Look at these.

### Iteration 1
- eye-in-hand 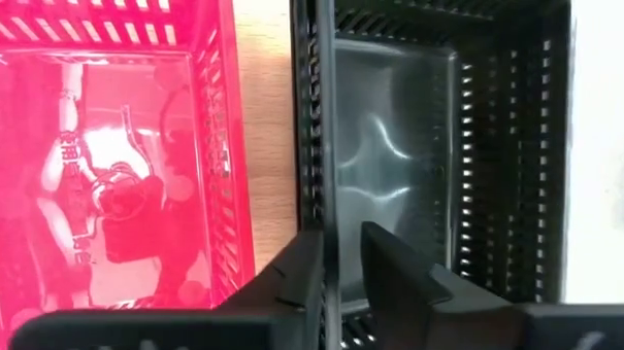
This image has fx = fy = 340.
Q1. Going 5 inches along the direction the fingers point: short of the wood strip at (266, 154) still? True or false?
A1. false

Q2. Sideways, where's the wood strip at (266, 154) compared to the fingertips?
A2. 1.5 inches to the left


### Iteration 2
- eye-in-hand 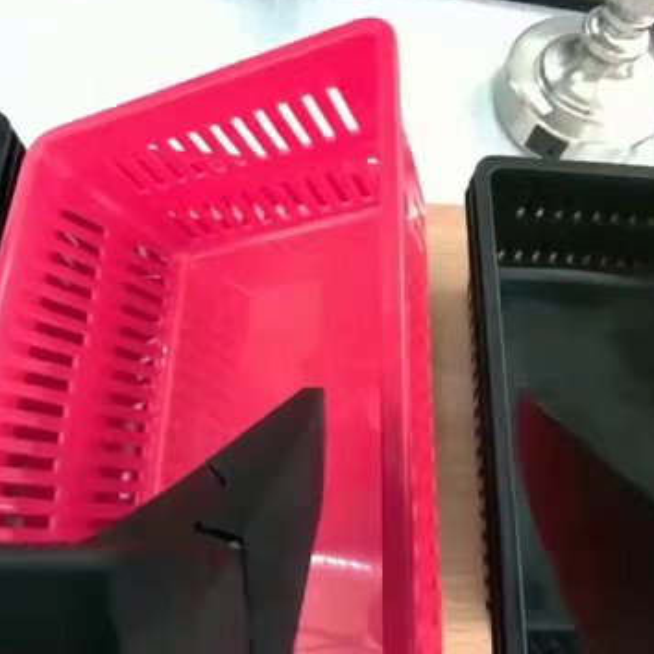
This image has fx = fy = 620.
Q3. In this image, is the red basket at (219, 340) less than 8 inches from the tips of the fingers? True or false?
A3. true

